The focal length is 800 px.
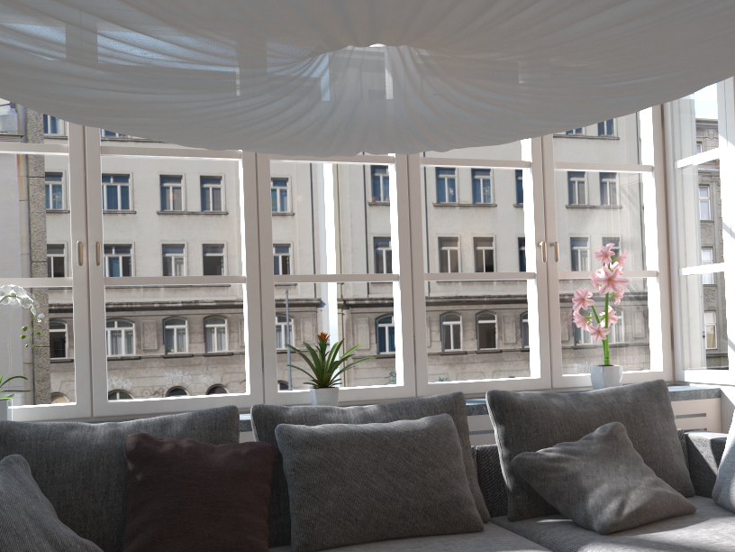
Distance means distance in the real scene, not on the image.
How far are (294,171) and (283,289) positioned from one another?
332 inches

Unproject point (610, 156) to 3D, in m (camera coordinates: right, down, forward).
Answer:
(15.63, -7.66, 51.64)

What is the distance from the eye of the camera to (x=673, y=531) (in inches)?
100.0

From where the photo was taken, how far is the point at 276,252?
57.5 metres

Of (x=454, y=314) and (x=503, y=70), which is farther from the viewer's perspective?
(x=454, y=314)

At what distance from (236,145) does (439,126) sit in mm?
361

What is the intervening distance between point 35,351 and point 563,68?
59523 millimetres

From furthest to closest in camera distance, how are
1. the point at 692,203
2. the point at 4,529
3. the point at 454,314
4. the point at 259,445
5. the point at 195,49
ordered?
the point at 454,314 → the point at 692,203 → the point at 259,445 → the point at 4,529 → the point at 195,49

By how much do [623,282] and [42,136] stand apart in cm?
5875

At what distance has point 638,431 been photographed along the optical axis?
3.08 m

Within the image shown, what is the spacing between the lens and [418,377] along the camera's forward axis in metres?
3.57

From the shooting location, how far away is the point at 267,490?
2.55m

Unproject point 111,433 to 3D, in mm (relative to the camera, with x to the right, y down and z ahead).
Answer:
(-844, 518, 2605)

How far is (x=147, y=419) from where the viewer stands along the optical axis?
8.84ft

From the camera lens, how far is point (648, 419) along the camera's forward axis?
3128mm

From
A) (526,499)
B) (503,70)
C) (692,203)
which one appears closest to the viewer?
(503,70)

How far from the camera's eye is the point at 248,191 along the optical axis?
11.2 ft

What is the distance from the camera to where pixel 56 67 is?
0.99m

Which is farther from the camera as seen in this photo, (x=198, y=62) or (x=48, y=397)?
(x=48, y=397)

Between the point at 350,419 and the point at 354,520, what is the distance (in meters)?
0.42

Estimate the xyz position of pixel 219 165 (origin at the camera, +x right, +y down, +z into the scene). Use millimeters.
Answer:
(-10670, -7917, 57966)

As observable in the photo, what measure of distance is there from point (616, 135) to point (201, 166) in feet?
94.2

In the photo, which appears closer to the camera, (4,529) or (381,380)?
(4,529)
